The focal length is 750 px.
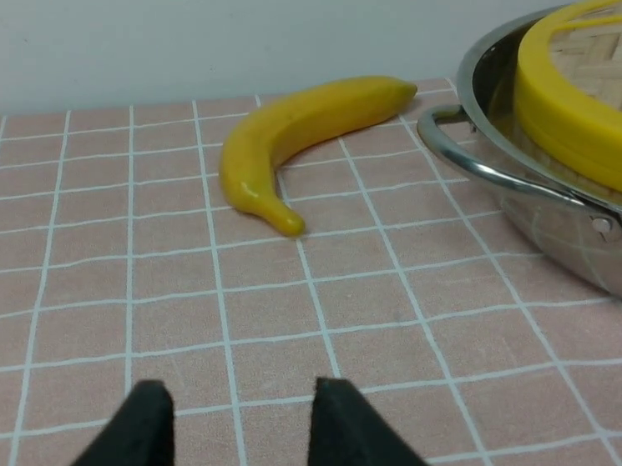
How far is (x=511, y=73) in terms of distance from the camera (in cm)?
44.2

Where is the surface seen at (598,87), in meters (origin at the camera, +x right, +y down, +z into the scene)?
(0.128, -0.066, 0.360)

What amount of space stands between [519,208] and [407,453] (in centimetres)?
28.9

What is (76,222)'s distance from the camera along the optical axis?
1.391 feet

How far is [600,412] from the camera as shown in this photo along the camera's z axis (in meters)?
0.322

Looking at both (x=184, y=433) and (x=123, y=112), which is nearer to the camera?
(x=184, y=433)

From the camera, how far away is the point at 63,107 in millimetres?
544

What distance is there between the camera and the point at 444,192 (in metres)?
0.451

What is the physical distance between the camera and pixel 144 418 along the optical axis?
0.317 ft

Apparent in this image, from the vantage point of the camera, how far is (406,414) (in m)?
0.317

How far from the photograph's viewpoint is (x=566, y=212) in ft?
1.092

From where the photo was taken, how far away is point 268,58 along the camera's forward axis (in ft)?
1.798

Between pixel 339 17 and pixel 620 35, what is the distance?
20.6cm

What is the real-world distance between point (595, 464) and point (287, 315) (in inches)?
5.63

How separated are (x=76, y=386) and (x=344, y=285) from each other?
0.461ft

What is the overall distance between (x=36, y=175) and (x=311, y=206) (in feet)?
0.580

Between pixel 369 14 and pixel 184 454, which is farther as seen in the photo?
pixel 369 14

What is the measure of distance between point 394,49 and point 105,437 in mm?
504

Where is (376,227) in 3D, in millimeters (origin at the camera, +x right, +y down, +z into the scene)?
(36, -3, 423)

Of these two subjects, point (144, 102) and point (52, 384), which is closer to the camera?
point (52, 384)

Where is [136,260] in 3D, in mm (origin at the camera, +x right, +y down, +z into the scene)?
(-93, 15, 396)
